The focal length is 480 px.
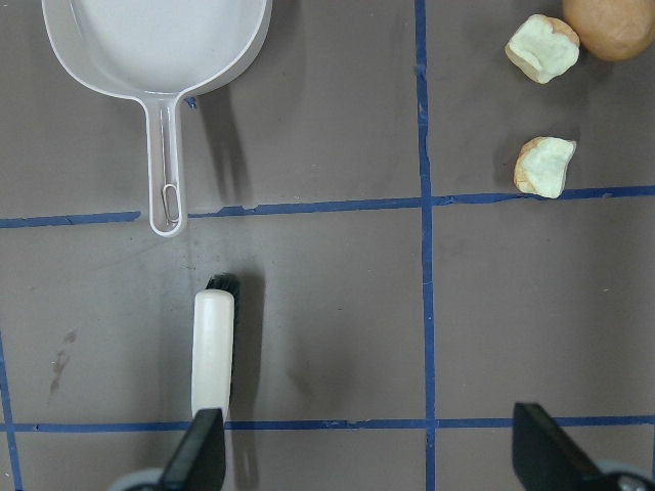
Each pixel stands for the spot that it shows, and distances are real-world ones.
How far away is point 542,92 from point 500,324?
0.23 m

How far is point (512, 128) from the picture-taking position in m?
0.47

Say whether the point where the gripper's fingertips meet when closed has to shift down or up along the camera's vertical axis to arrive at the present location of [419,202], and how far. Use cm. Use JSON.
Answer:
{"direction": "up", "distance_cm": 10.2}

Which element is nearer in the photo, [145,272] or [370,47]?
[370,47]

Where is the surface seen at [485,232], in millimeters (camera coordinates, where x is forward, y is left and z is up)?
(483, -158, 13)

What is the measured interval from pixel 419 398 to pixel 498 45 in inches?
14.45

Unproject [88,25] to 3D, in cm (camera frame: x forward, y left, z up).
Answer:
(48.5, 24.7, 22.6)

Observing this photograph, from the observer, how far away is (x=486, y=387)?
502mm

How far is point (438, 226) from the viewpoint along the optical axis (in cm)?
48.6

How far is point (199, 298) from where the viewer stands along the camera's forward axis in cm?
46.4

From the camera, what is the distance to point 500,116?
468 mm

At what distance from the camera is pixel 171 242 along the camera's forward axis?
510mm

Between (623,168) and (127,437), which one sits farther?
(127,437)

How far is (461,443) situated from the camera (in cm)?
51.1

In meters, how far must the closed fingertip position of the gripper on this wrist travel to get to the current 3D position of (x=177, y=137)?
0.34

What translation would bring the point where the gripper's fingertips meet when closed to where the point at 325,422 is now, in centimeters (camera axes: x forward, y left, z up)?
(36.0, 1.6, -13.7)

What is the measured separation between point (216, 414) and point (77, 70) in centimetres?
41.9

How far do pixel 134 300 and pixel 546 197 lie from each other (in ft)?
1.46

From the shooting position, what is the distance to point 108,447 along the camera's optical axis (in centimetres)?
54.5

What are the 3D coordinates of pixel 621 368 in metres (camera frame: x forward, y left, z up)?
(0.488, -0.301, -0.127)

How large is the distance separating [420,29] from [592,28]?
151 millimetres

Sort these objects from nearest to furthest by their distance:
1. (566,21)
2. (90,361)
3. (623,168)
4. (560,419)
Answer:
(566,21)
(623,168)
(560,419)
(90,361)

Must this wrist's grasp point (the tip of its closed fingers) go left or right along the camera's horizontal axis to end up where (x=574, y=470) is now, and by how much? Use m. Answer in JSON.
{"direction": "right", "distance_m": 0.045}

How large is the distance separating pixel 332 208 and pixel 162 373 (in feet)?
0.87

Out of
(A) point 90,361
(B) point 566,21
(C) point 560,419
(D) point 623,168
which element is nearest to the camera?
(B) point 566,21

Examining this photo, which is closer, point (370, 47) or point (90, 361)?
point (370, 47)

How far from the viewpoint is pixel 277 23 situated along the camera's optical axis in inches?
18.70
